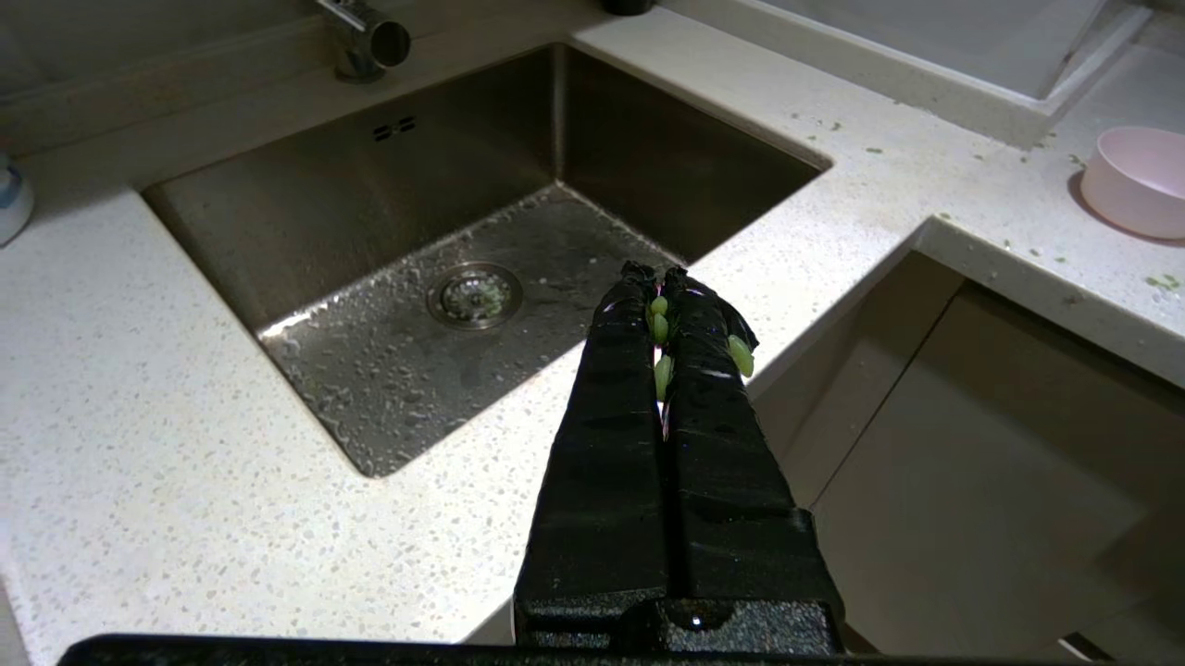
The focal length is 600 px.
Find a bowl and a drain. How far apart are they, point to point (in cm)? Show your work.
Bowl: pixel (1133, 181), depth ≈ 49.1 cm
Drain: pixel (475, 294), depth ≈ 72.9 cm
Gap in the image plane ≈ 59.3 cm
Depth gap = 72.9 − 49.1 = 23.8 cm
Distance = √(gap in the image plane² + depth gap²) = √(59.3² + 23.8²) = 63.9 cm
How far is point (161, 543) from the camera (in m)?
0.300
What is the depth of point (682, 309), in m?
0.122
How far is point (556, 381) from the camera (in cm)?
38.1
